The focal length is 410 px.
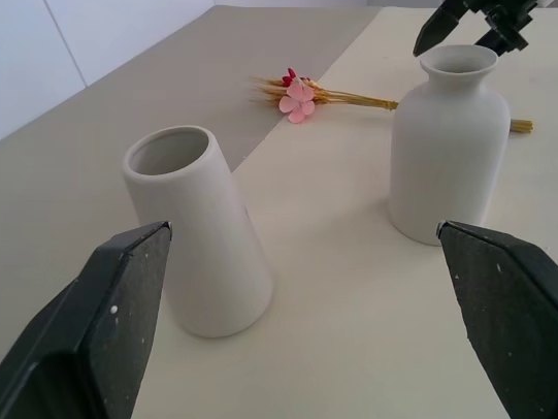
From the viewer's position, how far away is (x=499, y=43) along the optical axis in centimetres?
36.9

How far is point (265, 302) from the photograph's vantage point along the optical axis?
30.1 centimetres

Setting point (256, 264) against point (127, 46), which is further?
point (127, 46)

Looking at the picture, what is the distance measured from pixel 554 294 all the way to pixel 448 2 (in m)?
0.407

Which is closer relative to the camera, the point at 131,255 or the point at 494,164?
the point at 131,255

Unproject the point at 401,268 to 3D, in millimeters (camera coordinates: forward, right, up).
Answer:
(319, 95, -46)

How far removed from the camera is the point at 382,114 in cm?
48.6

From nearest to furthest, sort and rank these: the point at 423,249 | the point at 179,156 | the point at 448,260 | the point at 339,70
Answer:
the point at 448,260, the point at 179,156, the point at 423,249, the point at 339,70

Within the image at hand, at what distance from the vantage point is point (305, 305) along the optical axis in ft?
1.007

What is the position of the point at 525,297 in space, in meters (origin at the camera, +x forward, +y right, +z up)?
(0.070, 0.042, -0.015)

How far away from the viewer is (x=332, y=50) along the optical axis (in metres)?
0.651

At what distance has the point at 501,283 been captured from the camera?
77 mm

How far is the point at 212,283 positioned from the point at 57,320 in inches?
8.10

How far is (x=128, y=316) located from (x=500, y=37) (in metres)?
0.408

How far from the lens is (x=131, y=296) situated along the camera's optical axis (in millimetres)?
74

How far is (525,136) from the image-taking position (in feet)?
1.352

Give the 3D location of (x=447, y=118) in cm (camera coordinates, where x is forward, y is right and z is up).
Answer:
(26.3, 10.8, 5.9)

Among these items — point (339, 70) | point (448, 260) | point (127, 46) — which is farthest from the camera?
point (127, 46)

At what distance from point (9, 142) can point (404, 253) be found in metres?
0.586

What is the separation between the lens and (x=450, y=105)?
0.261m

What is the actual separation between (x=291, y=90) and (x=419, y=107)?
253mm

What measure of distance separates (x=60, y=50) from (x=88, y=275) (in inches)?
28.22
